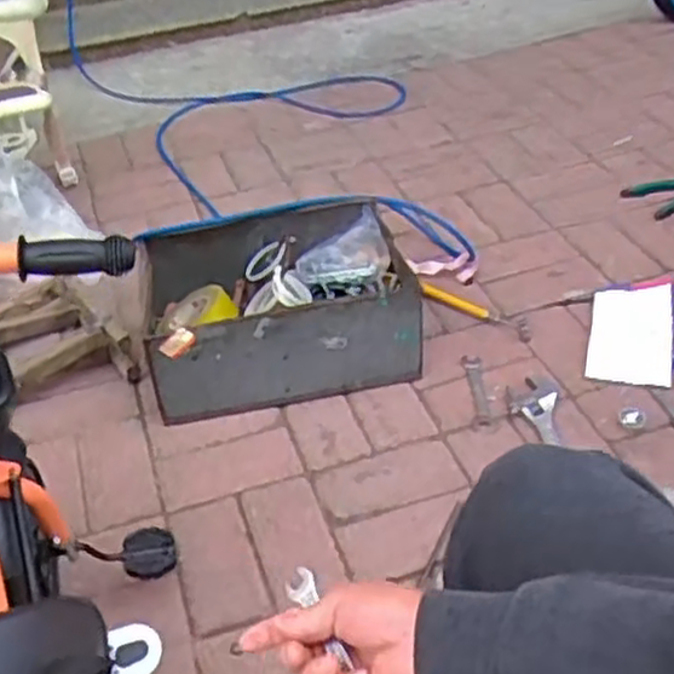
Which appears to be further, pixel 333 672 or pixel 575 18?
pixel 575 18

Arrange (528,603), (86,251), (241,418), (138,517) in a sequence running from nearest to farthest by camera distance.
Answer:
(528,603)
(86,251)
(138,517)
(241,418)

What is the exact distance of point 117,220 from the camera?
165.5 centimetres

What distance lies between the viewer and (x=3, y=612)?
73.7 cm

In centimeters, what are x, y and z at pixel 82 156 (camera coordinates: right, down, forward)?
(-53.6, -38.0, 184.0)

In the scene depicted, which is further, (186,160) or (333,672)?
(186,160)

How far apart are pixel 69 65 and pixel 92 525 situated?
1.279 metres

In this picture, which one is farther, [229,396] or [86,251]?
[229,396]

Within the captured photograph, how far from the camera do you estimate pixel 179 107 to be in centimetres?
199.6

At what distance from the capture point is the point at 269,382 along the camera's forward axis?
128.3 cm

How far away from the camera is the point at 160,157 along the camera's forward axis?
1.851 m

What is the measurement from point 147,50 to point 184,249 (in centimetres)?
93.6

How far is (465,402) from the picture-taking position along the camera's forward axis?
4.229 feet

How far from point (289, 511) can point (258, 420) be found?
0.178 metres

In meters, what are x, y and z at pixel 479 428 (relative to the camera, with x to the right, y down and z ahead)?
(0.196, 0.127, 1.259)

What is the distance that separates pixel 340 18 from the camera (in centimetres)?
226.7

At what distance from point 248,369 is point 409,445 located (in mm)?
247

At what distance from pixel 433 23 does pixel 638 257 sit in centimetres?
101.9

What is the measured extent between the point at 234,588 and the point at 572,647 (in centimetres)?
69.1

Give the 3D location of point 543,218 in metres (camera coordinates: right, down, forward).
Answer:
(0.366, -0.212, 1.612)

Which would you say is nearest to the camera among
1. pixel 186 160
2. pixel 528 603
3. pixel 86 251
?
pixel 528 603

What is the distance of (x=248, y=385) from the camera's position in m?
1.281

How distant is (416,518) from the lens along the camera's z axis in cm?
115.8
